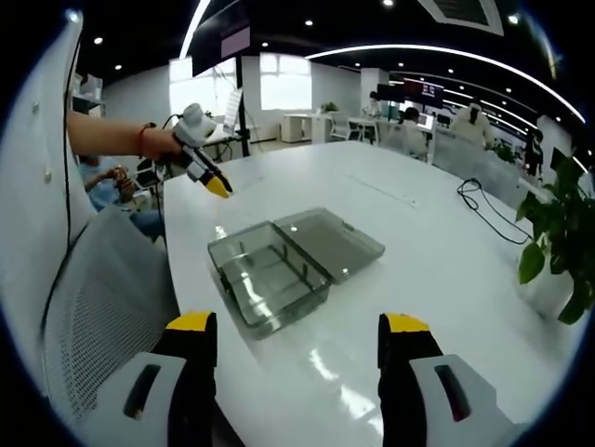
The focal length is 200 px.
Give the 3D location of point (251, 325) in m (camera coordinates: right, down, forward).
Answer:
(-0.047, 0.098, 0.177)

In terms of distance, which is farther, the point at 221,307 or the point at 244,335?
the point at 221,307

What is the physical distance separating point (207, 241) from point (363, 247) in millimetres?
291

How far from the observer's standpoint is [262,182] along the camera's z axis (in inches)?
23.54

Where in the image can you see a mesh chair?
(112,298)

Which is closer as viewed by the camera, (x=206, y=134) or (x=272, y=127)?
(x=206, y=134)

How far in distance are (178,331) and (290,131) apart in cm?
508.6

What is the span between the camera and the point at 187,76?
9.869 feet

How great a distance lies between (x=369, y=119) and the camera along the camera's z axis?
3.409m

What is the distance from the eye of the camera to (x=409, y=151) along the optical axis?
1.809 m

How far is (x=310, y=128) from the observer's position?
15.046 feet

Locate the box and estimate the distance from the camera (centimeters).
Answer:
[271,274], 29.2 centimeters

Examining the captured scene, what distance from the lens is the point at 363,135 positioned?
3.339m

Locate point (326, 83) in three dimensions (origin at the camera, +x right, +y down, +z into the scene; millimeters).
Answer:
(861, -4364, 4754)

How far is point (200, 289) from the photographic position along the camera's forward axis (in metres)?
0.264

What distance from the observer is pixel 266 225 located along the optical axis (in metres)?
0.327

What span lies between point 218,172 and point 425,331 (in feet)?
1.428

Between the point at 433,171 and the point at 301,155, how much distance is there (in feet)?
2.170

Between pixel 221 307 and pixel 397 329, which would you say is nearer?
pixel 397 329
